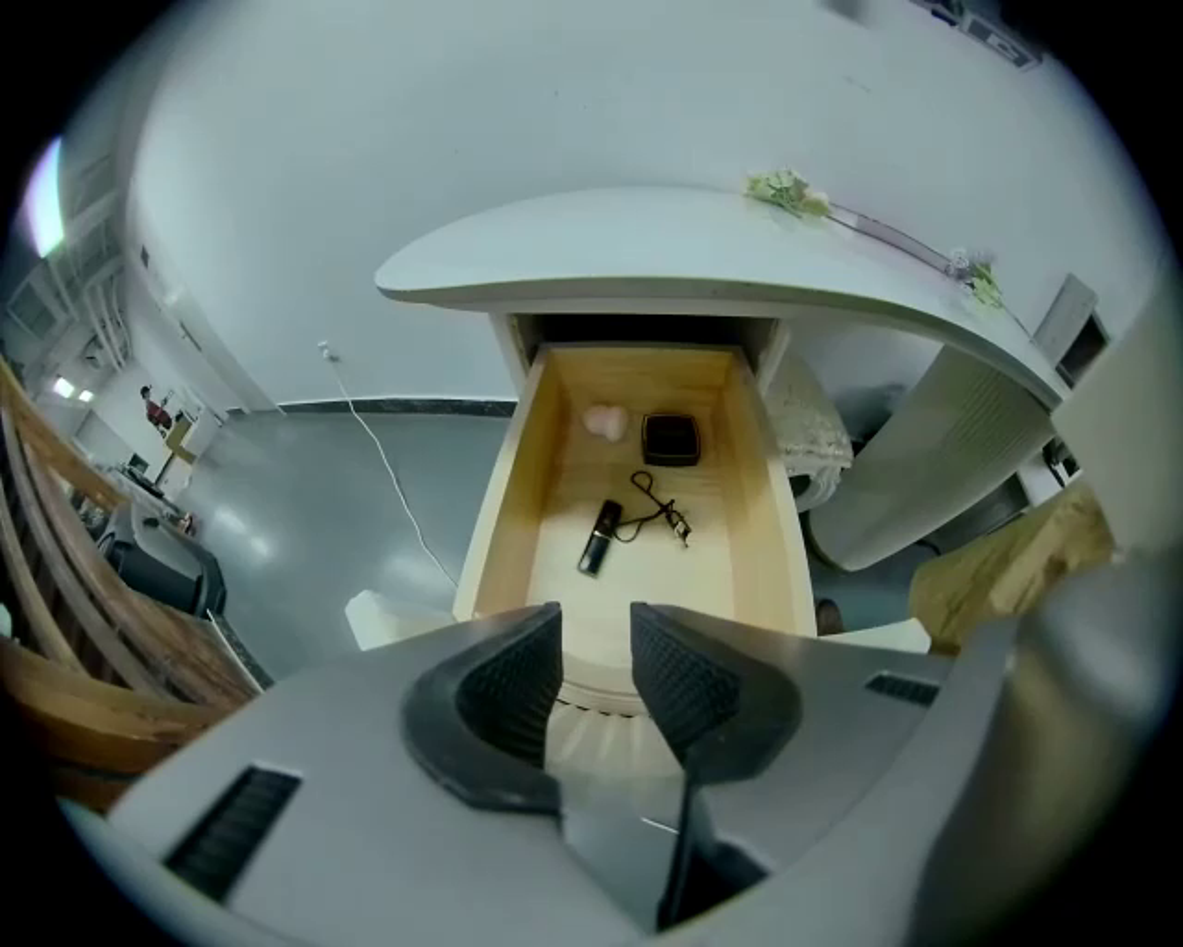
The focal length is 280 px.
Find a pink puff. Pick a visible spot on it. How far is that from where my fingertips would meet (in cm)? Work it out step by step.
Where the fingertips would meet: at (610, 598), depth ≈ 11.0 cm
Pink puff: at (607, 422), depth ≈ 32.0 cm
Ahead = object depth - fingertip depth = 32.0 - 11.0 = 21.0 cm
Right of the fingertips ≈ 1.1 cm
Down from the fingertips ≈ -11.0 cm
Total distance = sqrt(ahead^2 + right^2 + down^2) = sqrt(21.0^2 + 1.1^2 + (-11.0)^2) = 23.7 cm
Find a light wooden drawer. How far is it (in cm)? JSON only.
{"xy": [509, 500], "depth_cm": 20.5}
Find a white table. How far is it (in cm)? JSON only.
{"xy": [701, 259], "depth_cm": 10.2}
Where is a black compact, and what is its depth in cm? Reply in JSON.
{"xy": [670, 437], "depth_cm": 30.9}
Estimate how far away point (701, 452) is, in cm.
31.2
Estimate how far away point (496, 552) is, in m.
0.185
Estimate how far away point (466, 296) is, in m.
0.110
